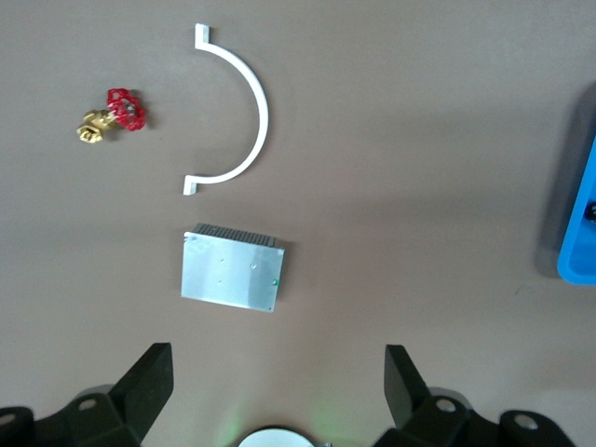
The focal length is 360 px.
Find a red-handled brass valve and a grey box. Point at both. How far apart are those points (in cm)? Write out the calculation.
Red-handled brass valve: pixel (125, 112), depth ≈ 40.7 cm
Grey box: pixel (230, 265), depth ≈ 47.9 cm
Difference in the image plane ≈ 21.0 cm
Depth difference = 47.9 − 40.7 = 7.2 cm
Total distance = √(difference in the image plane² + depth difference²) = √(21.0² + 7.2²) = 22.2 cm
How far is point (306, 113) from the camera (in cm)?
44.3
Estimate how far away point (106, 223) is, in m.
0.503
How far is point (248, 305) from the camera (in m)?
0.500
